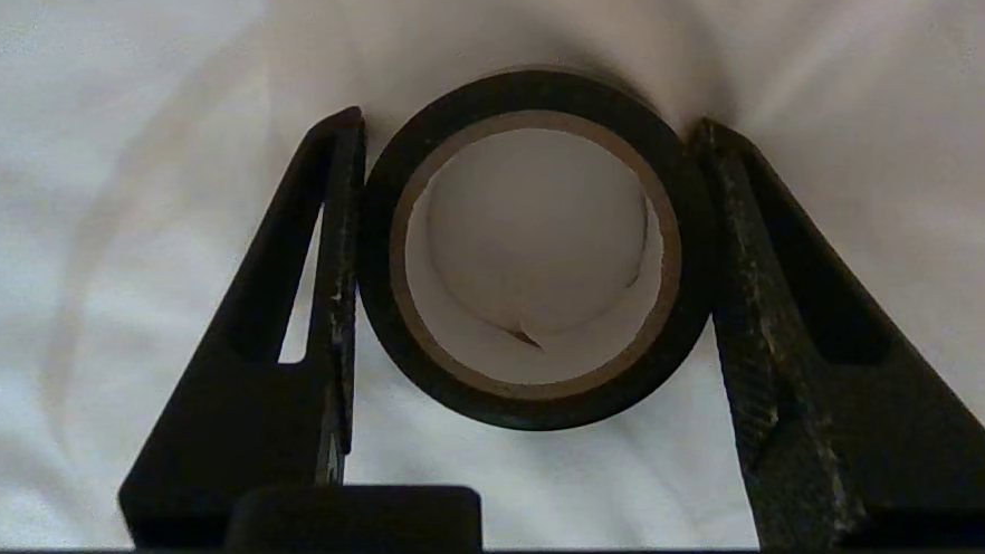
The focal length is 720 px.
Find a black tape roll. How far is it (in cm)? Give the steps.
Position in the image: (534, 98)
Edge pixels: (533, 429), (540, 71)
Span in pixels = sqrt((540 - 533)**2 + (429 - 71)**2) = 358 px
True span ~ 5.1 cm
Distance = focal length * true span / span in pixels = 720 * 5.1 / 358 = 10.3 cm
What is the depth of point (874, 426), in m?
0.063
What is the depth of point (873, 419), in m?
0.063
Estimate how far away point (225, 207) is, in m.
0.133
